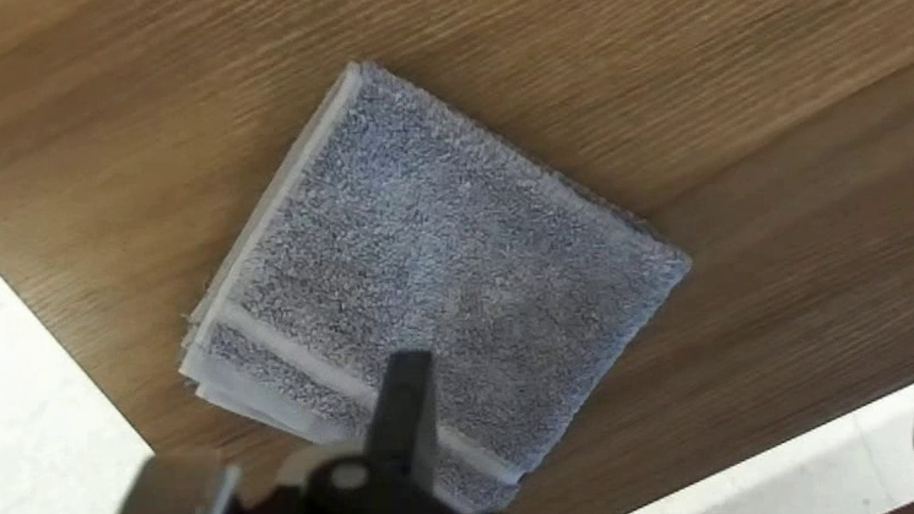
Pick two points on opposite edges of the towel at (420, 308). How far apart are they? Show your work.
Actual size ≈ 16.0 cm
Edge pixels: (257, 210), (579, 404)
Apparent size = √((579 - 257)² + (404 - 210)²) = 376 px
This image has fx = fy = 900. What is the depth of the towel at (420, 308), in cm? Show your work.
Depth = focal length · actual size / apparent size = 900 · 16.0 / 376 = 38.3 cm
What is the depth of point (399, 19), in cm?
35.3
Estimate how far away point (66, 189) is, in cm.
37.3
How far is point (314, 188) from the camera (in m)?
0.349
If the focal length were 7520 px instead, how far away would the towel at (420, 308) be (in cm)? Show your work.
Depth = focal length · actual size / apparent size = 7520 · 16.0 / 376 = 320.0 cm
